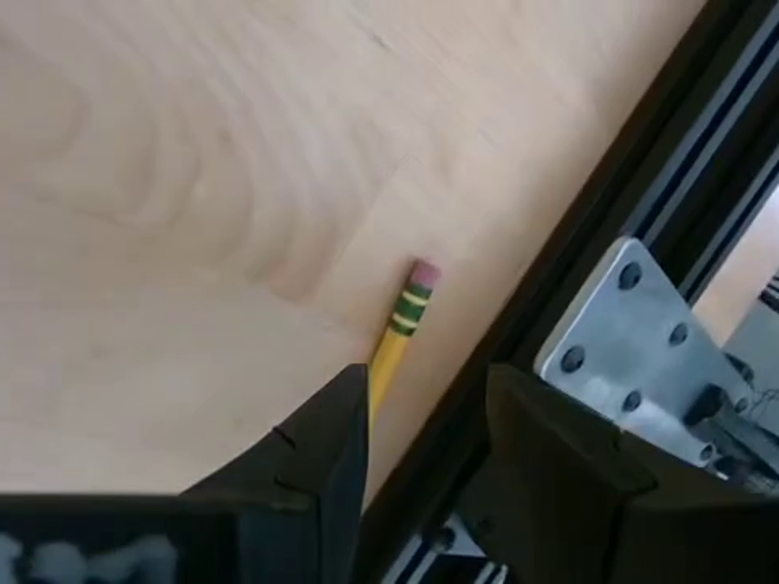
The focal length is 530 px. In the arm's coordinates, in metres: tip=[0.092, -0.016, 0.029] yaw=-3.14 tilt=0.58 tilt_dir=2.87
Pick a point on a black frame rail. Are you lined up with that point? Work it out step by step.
Black frame rail: pixel (760, 67)
Spot straight below the gripper: (338, 305)
Gap right in the image ~ 0.152 m
Gap up in the image ~ 0.053 m
Image right, in the arm's axes = (cos(yaw), sin(yaw)) = (cos(-3.14), sin(-3.14)) = (-1.000, -0.002)
Image up, in the arm's axes = (-sin(yaw), cos(yaw)) = (0.002, -1.000)
Move = gap right * image right + gap up * image up = 0.152 * (-1.000, -0.002) + 0.053 * (0.002, -1.000) = (-0.152, -0.053) m
New position = tip + move = (0.092, -0.016) + (-0.152, -0.053) = (-0.060, -0.069) m
Length of the move = sqrt((-0.152)**2 + (-0.053)**2) = 0.161 m
Lined up (within 0.02 m)? 0.161 >= 0.02, so no
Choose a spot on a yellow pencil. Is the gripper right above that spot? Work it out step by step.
Yellow pencil: pixel (414, 297)
Spot straight below the gripper: (338, 305)
Gap right in the image ~ 0.022 m
Gap up in the image ~ -0.002 m
Image right, in the arm's axes = (cos(yaw), sin(yaw)) = (cos(-3.14), sin(-3.14)) = (-1.000, -0.002)
Image up, in the arm's axes = (-sin(yaw), cos(yaw)) = (0.002, -1.000)
Move = gap right * image right + gap up * image up = 0.022 * (-1.000, -0.002) + (-0.002) * (0.002, -1.000) = (-0.022, 0.002) m
New position = tip + move = (0.092, -0.016) + (-0.022, 0.002) = (0.070, -0.014) m
Length of the move = sqrt((-0.022)**2 + 0.002**2) = 0.022 m
Lined up (within 0.02 m)? 0.022 >= 0.02, so no
